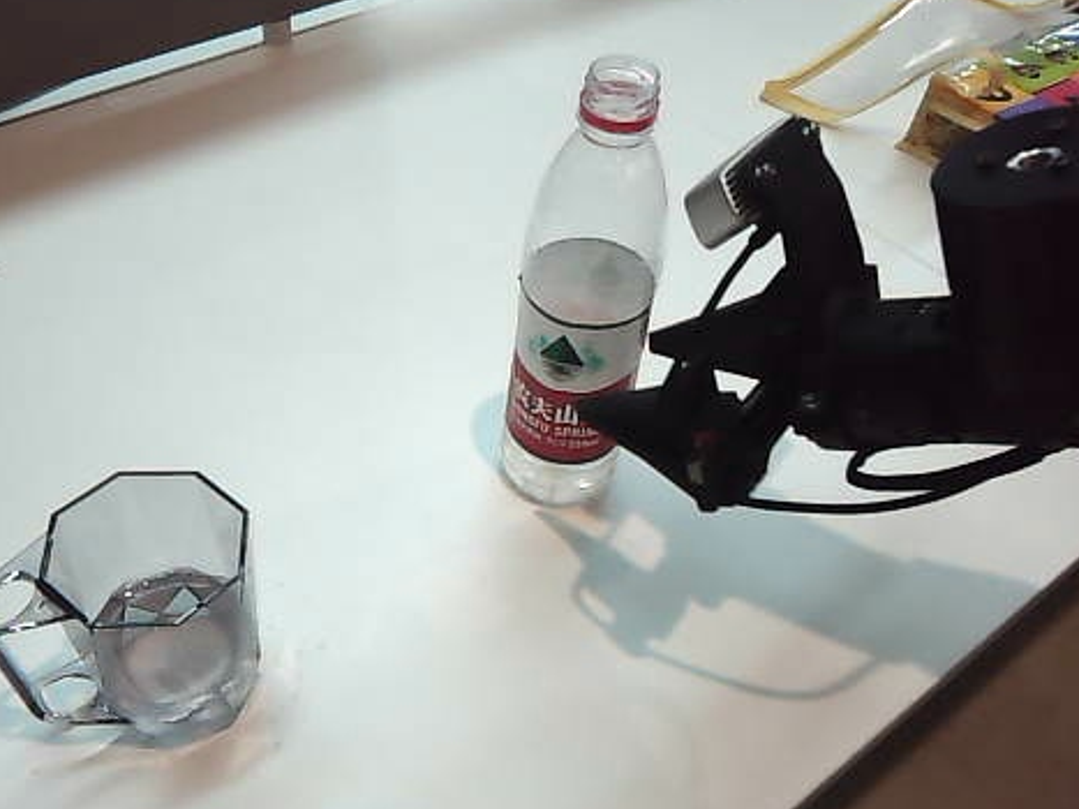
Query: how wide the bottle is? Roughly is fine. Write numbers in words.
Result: Two inches
